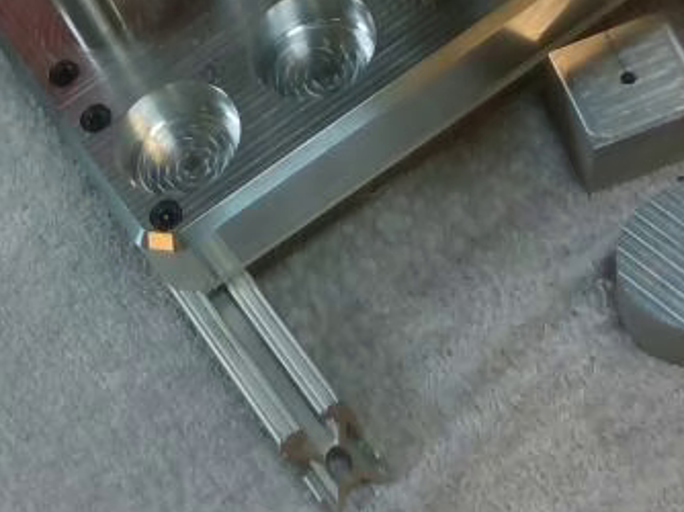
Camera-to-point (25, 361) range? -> I'd say 43.4 cm.
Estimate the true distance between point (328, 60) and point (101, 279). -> Approximately 11.6 cm.
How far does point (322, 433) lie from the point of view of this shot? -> The depth is 38.3 cm.
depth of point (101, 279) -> Depth: 44.3 cm.
